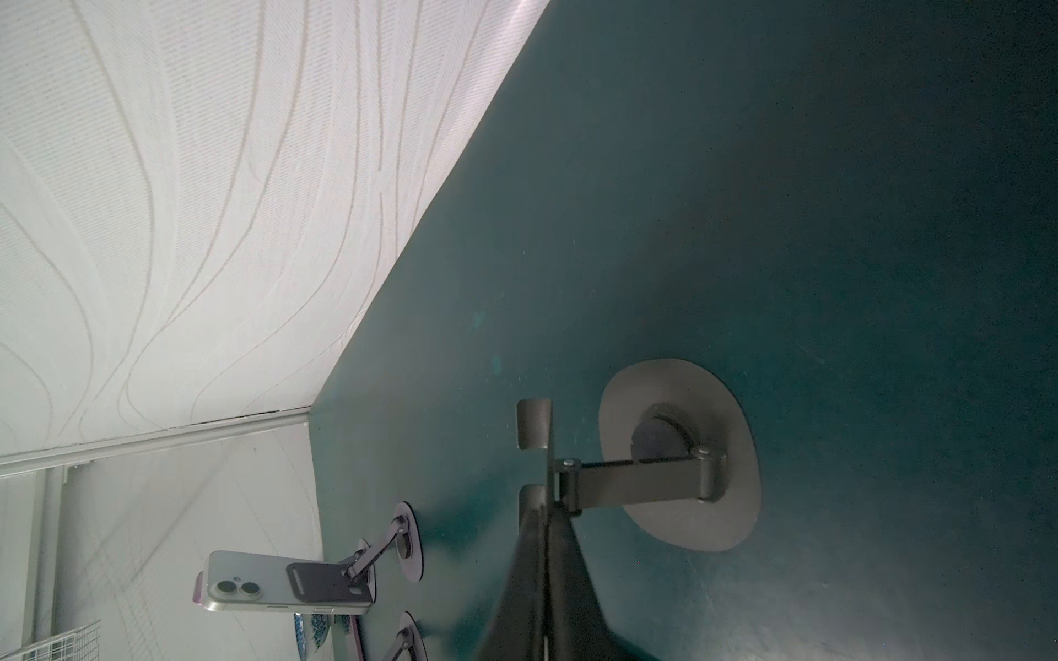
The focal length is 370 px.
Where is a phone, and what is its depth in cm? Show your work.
Position in the image: (244, 581)
Opposite edges: (283, 611), (284, 557)
Span in pixels = √((284 - 283)² + (611 - 557)²) = 54 px
True span ≈ 5.3 cm
Depth = focal length · true span / span in pixels = 370 · 5.3 / 54 = 36.3 cm
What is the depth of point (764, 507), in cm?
15.3
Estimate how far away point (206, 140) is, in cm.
28.9
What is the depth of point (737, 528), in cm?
16.1
